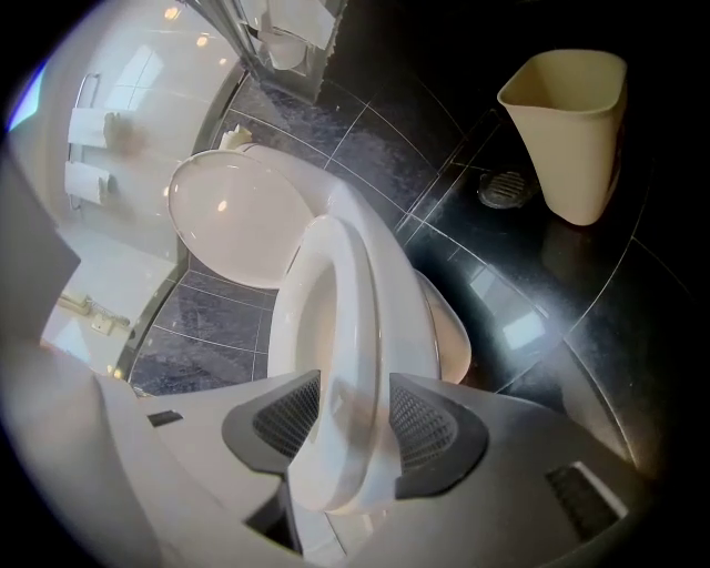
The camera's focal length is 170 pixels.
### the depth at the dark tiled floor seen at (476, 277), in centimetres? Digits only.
41.8

